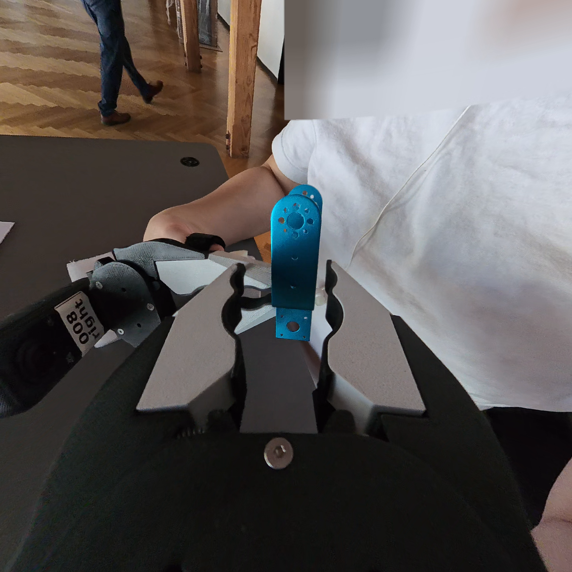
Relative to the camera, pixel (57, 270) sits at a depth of two hundred ninety-three millimetres.
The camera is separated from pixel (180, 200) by four hundred nine millimetres.
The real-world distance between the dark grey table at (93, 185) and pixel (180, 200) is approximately one hundred thirty-three millimetres.
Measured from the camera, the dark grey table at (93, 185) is three hundred eighty-five millimetres away.
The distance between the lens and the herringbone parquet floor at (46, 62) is two thousand seven hundred twenty-three millimetres.
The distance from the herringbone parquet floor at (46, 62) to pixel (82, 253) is four thousand two hundred forty-nine millimetres.
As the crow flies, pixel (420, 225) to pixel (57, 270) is four hundred two millimetres.
